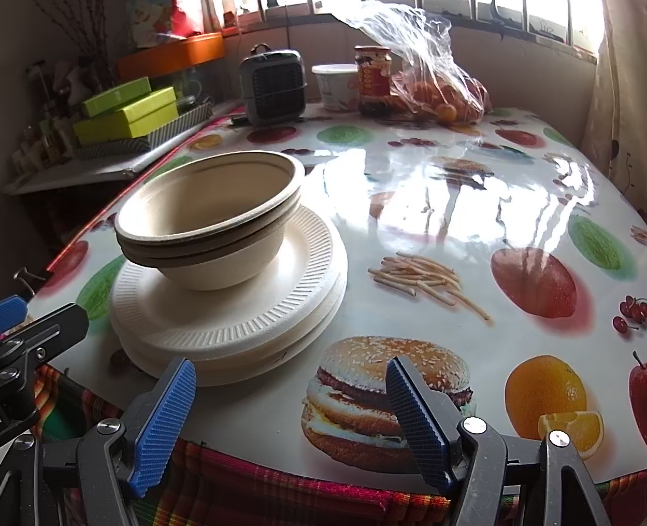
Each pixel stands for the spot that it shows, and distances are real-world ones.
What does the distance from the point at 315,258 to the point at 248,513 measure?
0.543 feet

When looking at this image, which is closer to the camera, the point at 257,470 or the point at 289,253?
the point at 257,470

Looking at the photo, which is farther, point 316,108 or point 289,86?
point 316,108

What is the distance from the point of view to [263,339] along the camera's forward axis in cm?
16.2

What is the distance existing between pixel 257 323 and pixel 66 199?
43.91 inches

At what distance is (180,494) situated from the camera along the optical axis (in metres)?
0.136

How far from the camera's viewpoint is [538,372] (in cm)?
15.8

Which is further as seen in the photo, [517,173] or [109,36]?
[109,36]

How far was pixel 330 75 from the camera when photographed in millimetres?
533

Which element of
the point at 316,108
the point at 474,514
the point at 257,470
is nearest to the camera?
the point at 474,514

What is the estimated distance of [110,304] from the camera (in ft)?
0.625

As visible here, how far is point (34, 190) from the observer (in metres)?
0.605

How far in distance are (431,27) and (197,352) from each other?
69.4 cm

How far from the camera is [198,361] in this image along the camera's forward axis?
0.153 m

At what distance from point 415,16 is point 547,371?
649 mm

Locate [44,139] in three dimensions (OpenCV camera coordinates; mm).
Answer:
(-834, -399, 640)

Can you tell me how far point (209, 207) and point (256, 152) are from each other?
0.194ft

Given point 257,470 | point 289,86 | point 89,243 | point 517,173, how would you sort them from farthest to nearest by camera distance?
1. point 289,86
2. point 517,173
3. point 89,243
4. point 257,470

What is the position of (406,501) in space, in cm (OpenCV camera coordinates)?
(4.4, 11.2, 11.8)

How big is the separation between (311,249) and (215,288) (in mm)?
72

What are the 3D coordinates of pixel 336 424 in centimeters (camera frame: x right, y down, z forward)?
(0.8, 8.3, 15.0)

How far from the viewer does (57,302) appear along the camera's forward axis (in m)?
0.233

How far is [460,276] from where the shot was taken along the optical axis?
0.743 feet
